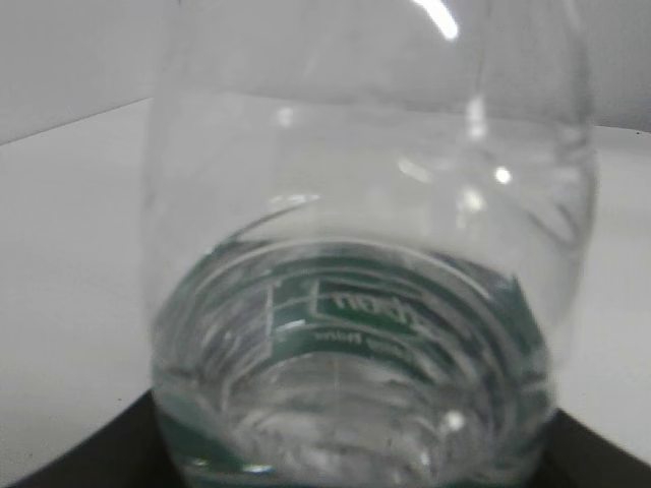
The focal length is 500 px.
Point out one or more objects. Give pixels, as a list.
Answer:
- bottle (366, 255)

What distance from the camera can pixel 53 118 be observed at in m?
0.465

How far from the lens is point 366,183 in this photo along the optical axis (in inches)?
14.21

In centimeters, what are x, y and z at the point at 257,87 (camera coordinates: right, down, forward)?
(-6.2, -12.9, 46.3)

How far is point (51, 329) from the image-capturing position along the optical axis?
20.7cm

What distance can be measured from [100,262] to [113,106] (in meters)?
0.327

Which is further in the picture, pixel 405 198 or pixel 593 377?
pixel 405 198

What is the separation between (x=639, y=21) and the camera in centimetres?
48.4

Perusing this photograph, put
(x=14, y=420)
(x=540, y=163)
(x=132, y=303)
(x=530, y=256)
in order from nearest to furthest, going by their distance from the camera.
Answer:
(x=14, y=420) < (x=132, y=303) < (x=530, y=256) < (x=540, y=163)

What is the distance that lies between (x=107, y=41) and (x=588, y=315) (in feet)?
1.610

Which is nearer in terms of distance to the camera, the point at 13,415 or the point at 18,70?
the point at 13,415

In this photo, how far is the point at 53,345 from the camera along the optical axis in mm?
199

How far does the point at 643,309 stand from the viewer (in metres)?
0.245

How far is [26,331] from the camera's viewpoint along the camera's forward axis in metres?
0.204

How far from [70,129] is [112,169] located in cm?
11.1

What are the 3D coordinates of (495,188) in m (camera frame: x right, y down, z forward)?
(0.124, -0.028, 0.365)

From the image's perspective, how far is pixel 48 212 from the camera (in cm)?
30.0

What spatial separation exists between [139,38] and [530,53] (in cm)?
40.2
